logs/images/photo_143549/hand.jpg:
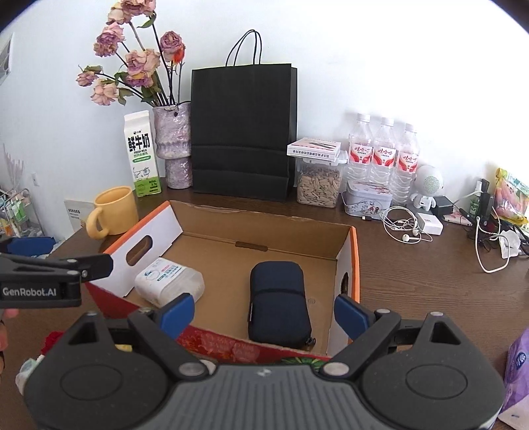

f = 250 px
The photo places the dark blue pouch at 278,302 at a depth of 0.285 m.
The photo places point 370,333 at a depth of 0.073 m.
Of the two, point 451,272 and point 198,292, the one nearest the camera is point 198,292.
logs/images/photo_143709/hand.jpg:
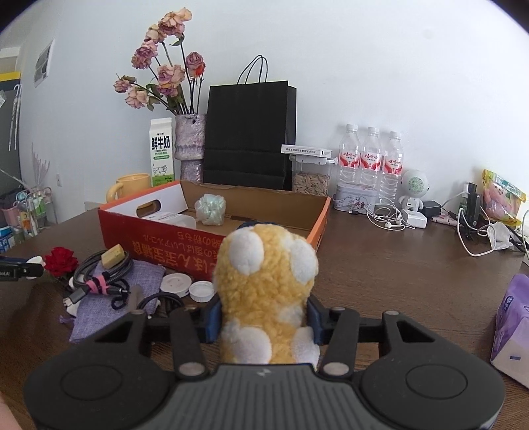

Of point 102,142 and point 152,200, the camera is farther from point 102,142.
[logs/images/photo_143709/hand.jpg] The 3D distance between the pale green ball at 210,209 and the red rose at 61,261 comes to 0.279 m.
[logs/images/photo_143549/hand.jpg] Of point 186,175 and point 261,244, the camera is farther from point 186,175.
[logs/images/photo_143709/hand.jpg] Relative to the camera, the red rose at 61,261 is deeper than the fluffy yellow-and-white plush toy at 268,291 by 0.154 m.
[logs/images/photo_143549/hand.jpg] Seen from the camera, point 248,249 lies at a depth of 0.425 m.
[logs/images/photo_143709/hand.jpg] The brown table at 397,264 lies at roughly 0.353 m from the camera.
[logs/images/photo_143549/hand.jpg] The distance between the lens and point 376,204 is 0.511 m.
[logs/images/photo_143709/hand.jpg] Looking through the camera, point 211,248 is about 0.263 m away.
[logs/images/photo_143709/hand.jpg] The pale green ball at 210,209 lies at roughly 0.446 m from the camera.
